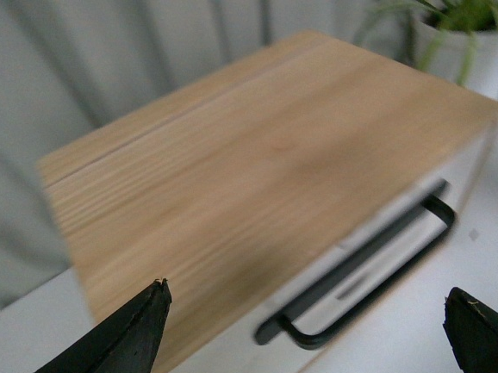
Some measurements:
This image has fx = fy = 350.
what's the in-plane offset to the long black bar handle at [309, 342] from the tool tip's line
Right 0.017m, down 0.119m

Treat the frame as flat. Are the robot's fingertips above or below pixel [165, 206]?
Below

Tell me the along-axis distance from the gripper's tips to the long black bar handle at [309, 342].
Approximately 0.076m

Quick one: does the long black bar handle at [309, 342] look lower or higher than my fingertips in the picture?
Lower

